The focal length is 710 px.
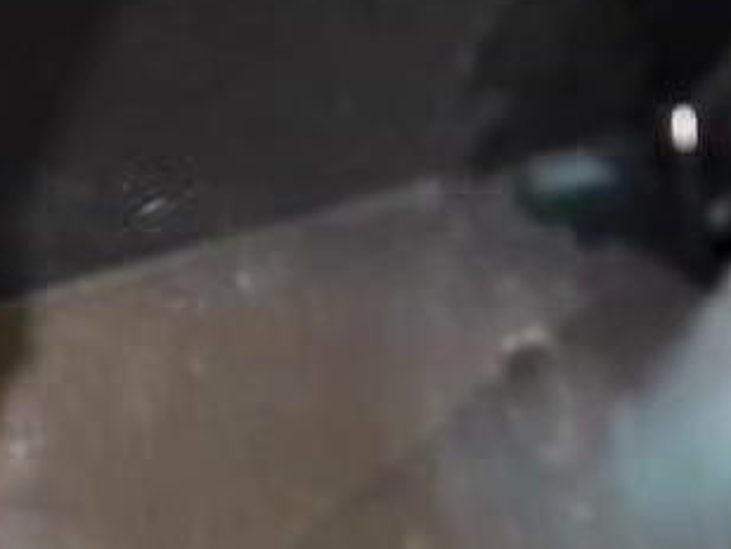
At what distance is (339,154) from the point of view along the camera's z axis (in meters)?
0.115

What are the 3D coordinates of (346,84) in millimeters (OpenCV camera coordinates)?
(-2, -28, 107)

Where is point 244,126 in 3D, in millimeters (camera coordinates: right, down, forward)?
(-15, -18, 91)

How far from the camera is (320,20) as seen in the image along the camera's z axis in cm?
9.2

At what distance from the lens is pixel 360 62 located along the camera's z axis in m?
0.107

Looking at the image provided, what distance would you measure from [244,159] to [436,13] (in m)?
0.038

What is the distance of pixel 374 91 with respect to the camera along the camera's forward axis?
0.114m

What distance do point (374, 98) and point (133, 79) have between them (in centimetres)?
4.5

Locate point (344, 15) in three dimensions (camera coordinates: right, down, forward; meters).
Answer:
(-0.002, -0.034, 0.096)

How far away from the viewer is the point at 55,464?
70 mm

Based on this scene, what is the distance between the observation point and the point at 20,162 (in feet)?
0.243

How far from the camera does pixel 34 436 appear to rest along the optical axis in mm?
71

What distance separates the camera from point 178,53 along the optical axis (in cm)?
8.1

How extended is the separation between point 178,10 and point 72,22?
1.1 centimetres

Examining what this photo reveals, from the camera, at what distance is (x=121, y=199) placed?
0.270 ft
